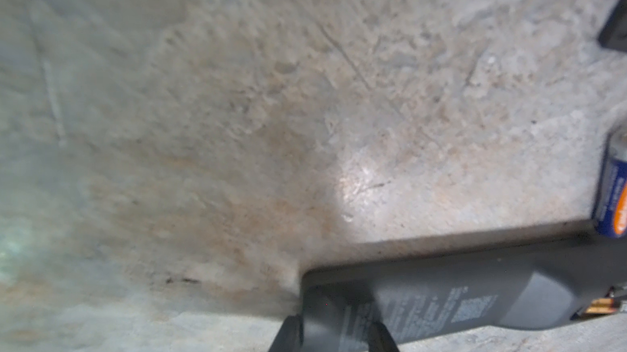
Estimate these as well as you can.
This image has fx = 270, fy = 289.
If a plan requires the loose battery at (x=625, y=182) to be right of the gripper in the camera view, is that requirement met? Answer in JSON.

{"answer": "yes"}

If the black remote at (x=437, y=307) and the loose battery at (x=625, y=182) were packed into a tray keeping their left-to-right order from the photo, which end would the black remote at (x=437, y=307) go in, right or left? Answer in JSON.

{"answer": "left"}

